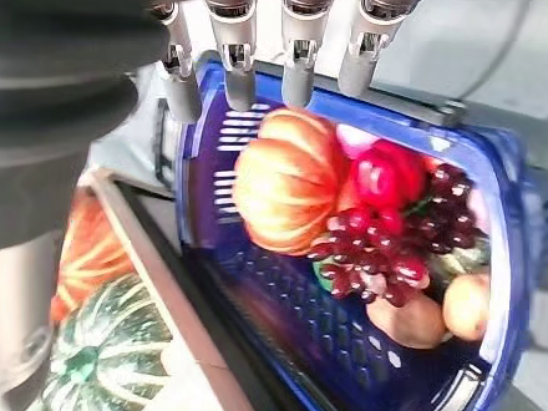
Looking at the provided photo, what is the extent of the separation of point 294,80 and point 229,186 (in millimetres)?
458

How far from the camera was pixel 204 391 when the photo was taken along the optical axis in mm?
382

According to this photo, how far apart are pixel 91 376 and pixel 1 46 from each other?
0.49 m

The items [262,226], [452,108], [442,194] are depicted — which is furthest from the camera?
[262,226]

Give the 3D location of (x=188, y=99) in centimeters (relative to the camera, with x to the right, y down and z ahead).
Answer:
(-3.3, -4.1, 15.2)

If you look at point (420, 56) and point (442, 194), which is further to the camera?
point (420, 56)

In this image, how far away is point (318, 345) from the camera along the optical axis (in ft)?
1.50

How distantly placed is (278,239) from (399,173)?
175 mm

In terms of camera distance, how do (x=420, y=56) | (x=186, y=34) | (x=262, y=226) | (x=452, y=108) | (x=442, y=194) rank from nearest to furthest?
(x=186, y=34)
(x=452, y=108)
(x=442, y=194)
(x=262, y=226)
(x=420, y=56)

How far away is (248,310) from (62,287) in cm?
29.0

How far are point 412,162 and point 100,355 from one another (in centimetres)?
42.3

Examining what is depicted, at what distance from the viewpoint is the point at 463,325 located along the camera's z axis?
0.41 m

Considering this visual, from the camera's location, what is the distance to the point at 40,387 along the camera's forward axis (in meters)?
0.08

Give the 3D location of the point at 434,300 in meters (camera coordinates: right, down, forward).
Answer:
(0.189, 0.114, 0.467)

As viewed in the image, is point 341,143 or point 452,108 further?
point 341,143

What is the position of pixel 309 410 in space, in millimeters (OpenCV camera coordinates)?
(36, 202, 390)

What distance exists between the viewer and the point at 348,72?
168 millimetres

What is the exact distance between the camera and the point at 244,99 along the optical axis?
0.535ft

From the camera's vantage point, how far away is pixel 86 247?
58.0 cm

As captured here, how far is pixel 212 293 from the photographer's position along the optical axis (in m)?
0.52

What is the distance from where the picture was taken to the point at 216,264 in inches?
22.16

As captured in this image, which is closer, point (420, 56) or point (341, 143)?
point (341, 143)

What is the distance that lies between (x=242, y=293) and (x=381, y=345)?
0.18 meters
